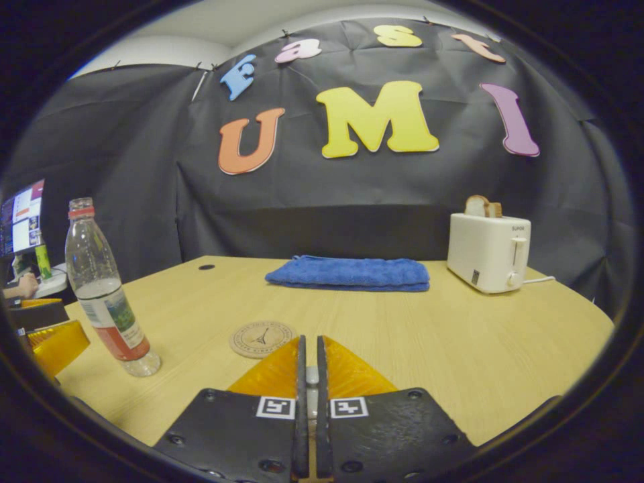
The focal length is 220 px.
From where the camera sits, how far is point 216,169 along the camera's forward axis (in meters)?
0.81

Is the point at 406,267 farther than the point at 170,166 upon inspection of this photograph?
No

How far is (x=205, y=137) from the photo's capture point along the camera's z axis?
83.7 centimetres

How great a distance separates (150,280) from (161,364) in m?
0.46

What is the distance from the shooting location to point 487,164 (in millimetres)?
439

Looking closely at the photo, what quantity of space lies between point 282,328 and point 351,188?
0.49 meters

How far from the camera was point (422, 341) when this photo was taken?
0.23 m

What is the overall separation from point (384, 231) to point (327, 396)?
57.9cm

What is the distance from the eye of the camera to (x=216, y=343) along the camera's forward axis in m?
0.24

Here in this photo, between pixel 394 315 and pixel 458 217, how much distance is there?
1.077 feet

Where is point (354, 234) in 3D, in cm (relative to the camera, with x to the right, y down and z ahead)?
(9.8, -2.4, 64.0)

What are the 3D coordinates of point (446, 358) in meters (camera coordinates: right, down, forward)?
(0.150, 0.155, 0.187)

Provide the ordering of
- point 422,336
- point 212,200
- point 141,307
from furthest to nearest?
point 212,200
point 141,307
point 422,336

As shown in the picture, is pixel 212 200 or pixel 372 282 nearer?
pixel 372 282

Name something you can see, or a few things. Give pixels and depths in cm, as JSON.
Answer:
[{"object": "round printed coaster", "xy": [261, 339], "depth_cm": 25.2}]

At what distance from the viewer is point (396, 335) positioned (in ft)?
0.84

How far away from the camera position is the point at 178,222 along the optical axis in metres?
0.89

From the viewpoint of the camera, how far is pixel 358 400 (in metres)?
0.06
